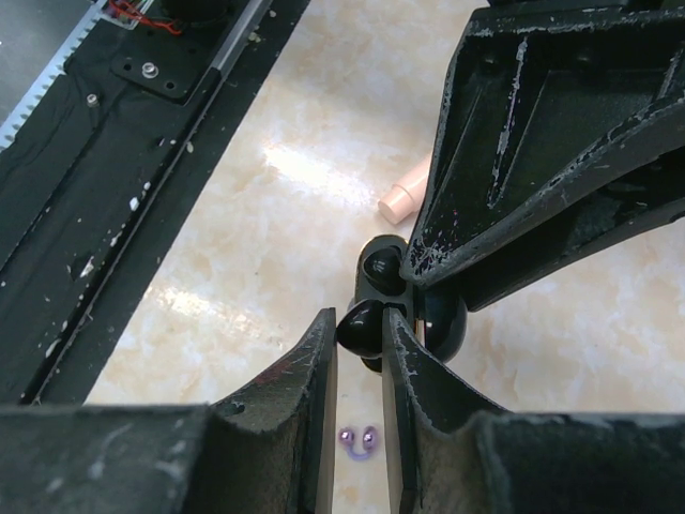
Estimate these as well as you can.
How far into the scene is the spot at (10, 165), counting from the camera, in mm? Its depth is about 387 mm.
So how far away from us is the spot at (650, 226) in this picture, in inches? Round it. About 5 in.
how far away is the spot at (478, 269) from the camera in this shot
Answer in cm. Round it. 16 cm, roughly.
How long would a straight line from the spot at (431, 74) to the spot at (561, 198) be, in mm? It comes to 372 mm.
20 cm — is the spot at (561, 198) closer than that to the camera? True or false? true
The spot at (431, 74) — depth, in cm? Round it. 45 cm from the camera.
